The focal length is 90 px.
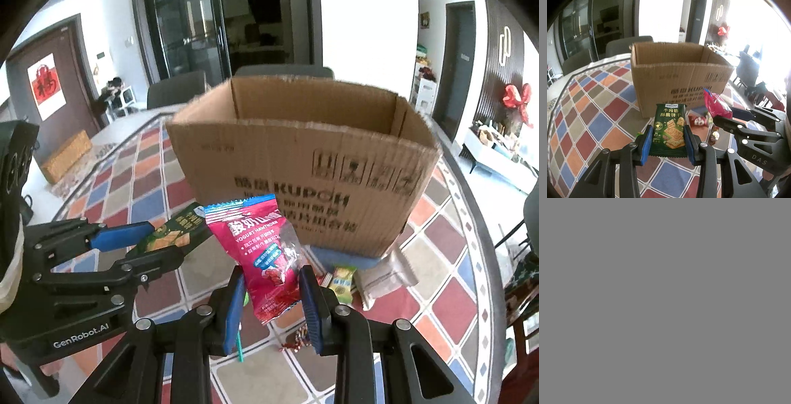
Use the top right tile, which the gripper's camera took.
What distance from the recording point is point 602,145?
0.17 m

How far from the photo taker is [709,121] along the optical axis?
9.26 inches

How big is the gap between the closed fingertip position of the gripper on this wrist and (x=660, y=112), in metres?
0.03

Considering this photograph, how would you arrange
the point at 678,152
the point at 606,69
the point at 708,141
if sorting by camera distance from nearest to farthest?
the point at 678,152
the point at 708,141
the point at 606,69

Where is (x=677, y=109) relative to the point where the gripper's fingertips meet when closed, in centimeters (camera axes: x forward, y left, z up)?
(0.5, -1.4, 2.7)

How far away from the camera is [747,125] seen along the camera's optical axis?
0.797ft

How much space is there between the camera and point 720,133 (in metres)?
0.22

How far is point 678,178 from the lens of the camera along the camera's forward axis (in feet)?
0.49

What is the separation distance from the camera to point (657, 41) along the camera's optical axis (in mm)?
1149

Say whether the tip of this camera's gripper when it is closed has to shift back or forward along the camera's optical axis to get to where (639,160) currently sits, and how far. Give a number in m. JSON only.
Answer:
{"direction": "back", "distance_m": 0.068}

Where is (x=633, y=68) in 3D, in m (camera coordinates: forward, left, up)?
(0.124, 0.050, 0.051)

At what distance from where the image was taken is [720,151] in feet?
0.23

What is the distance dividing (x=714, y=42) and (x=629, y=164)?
296.0cm

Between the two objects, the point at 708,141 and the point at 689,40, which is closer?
the point at 708,141

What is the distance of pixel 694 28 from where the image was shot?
7.602 ft

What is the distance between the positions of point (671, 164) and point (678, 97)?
14.6cm

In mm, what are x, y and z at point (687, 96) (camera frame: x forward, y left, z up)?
(208, -43, 17)

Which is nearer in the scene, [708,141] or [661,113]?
[661,113]

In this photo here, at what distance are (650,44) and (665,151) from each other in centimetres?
25.1

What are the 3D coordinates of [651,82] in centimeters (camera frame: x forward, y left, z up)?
(15.0, 2.6, 3.6)

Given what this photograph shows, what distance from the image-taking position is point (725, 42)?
185.9cm

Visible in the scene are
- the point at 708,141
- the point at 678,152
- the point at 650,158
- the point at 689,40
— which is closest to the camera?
the point at 678,152

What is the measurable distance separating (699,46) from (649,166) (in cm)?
36.4

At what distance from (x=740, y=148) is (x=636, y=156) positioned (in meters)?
0.10

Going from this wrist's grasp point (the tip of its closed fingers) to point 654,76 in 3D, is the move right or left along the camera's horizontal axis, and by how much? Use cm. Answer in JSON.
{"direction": "left", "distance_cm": 2.0}

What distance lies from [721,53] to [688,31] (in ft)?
5.25

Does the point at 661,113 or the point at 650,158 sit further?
the point at 650,158
